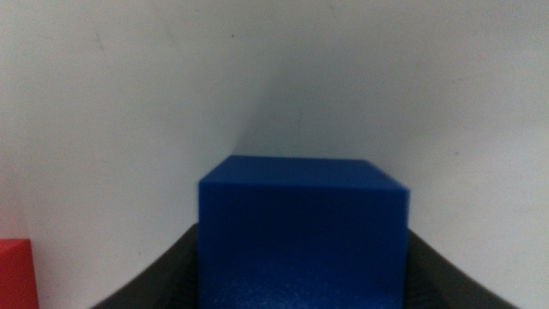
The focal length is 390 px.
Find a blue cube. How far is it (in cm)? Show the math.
Pixel: (304, 217)
Opposite edges: (198, 232), (407, 232)
Apparent size = 407 - 198 = 209 px
Physical size ≈ 5.3 cm
Distance from the camera = focal length × physical size / apparent size = 390 × 5.3 / 209 = 9.9 cm
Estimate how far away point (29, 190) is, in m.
0.14
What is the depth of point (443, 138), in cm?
14.1
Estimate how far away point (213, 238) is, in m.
0.10
